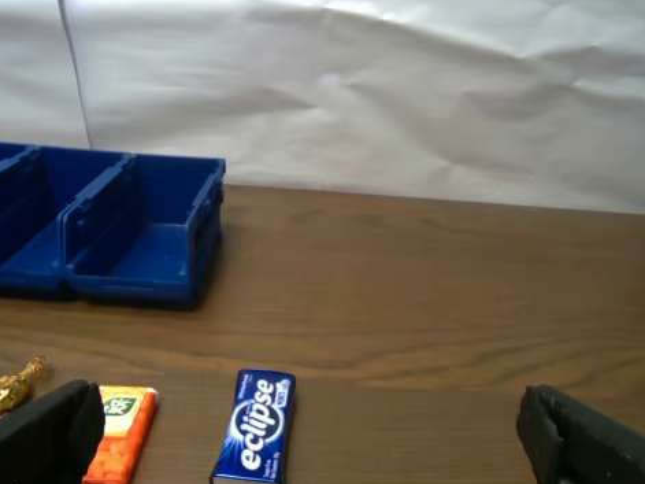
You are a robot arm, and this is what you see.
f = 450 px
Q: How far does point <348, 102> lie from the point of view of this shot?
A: 22 in.
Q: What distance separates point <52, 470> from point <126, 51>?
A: 21 in.
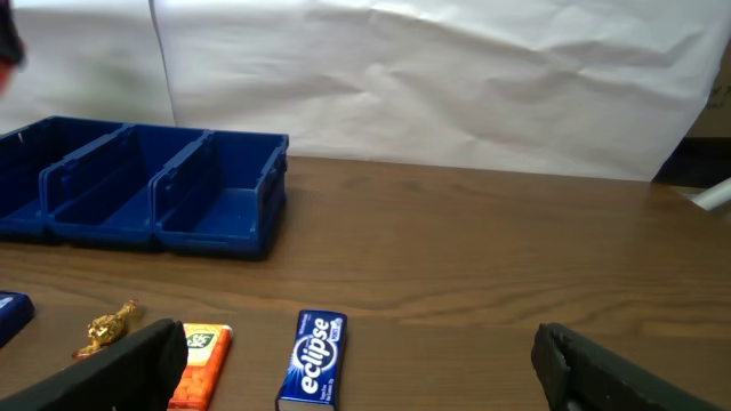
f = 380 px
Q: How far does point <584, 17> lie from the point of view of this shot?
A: 20 in.
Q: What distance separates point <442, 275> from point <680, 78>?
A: 19 in.
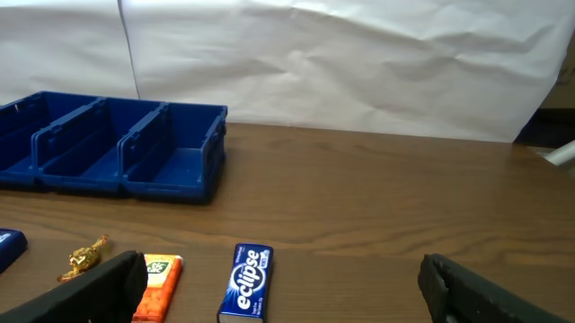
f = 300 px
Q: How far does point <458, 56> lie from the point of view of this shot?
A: 21 in.
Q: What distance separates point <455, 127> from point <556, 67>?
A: 8 in.
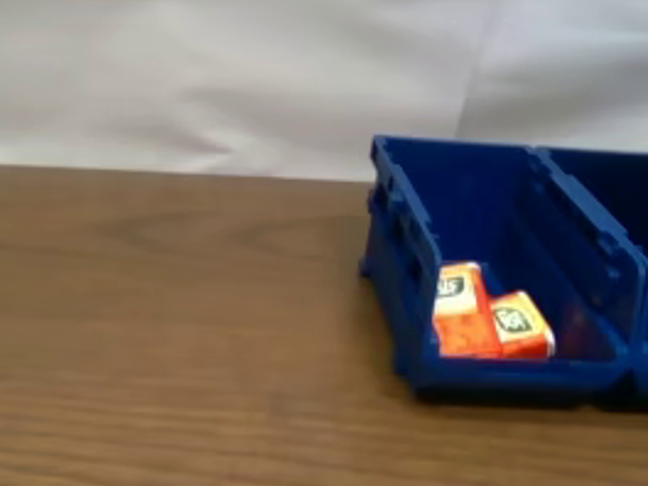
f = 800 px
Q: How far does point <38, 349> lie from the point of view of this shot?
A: 15 in.
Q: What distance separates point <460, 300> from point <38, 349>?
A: 9 in.
